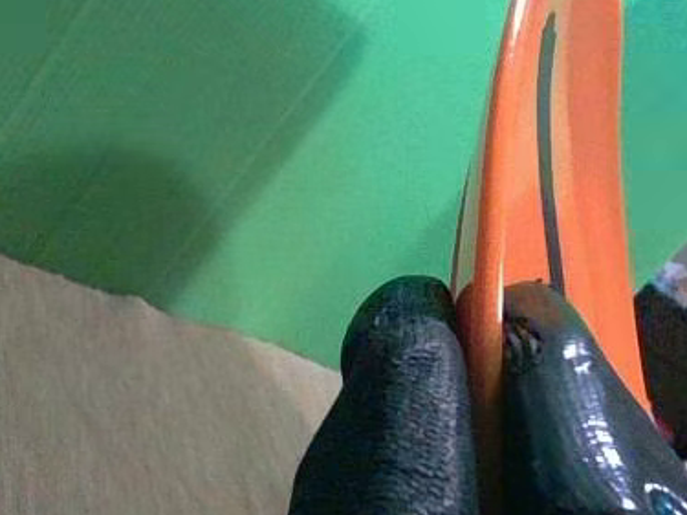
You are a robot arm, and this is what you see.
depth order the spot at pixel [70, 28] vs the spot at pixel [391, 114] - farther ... spot at pixel [391, 114]
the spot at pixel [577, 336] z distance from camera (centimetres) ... 7.2
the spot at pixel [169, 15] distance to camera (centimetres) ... 32.5
